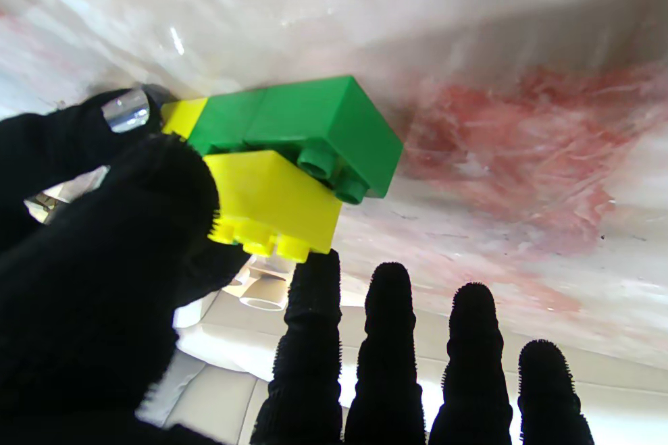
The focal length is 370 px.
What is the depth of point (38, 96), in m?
0.178
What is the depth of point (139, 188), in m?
0.063
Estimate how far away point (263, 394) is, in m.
0.546
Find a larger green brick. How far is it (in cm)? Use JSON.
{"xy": [318, 122], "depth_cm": 9.7}
